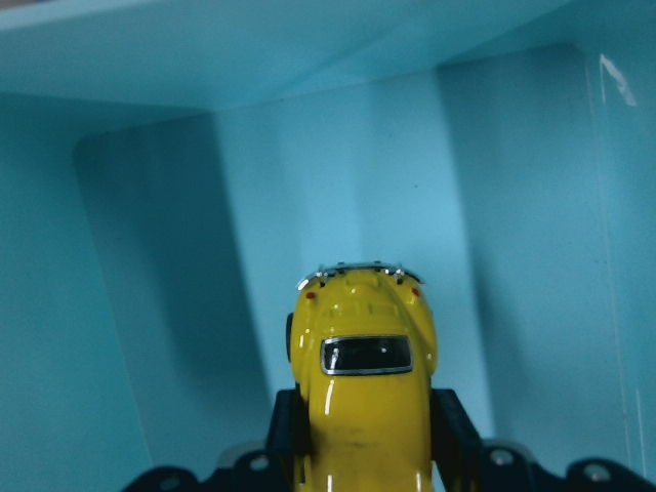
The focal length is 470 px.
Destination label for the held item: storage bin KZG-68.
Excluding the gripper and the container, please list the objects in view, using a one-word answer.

Car

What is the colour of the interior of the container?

The interior of the container is blue.

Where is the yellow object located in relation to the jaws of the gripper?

The yellow object is between the jaws of the gripper.

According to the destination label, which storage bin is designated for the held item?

The designated storage bin is KZG-68.

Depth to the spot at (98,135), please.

198 millimetres.

